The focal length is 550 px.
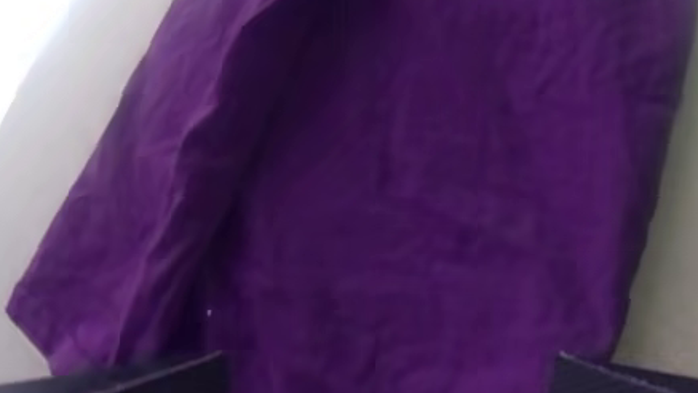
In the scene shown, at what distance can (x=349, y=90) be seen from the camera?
0.825 ft

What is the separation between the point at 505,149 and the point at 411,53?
67 millimetres

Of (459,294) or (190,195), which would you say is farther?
(190,195)

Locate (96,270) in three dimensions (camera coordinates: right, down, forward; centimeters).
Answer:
(-14.0, 3.9, 28.1)

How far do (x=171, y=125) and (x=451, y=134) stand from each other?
152 mm

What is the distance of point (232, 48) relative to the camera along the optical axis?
0.844ft

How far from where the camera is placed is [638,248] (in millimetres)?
167

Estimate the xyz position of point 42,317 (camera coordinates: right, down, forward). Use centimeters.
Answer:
(-17.6, 6.6, 27.5)

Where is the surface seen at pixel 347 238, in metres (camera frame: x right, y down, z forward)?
(-0.001, 0.017, 0.228)

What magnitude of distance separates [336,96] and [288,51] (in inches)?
1.26

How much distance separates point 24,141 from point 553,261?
429 millimetres

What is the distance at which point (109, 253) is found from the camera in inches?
11.17

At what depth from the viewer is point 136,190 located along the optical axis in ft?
0.938

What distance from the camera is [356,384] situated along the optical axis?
203 mm

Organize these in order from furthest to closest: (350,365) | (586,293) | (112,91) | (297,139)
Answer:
(112,91) > (297,139) > (350,365) > (586,293)

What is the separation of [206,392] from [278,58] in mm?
187

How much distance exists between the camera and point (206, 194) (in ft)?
0.810

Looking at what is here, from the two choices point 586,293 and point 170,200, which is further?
point 170,200

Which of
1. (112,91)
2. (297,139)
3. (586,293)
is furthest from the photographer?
(112,91)

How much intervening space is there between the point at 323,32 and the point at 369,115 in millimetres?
55

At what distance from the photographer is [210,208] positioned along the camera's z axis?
0.810 feet

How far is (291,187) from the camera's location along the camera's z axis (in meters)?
0.248

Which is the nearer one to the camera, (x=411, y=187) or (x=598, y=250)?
(x=598, y=250)
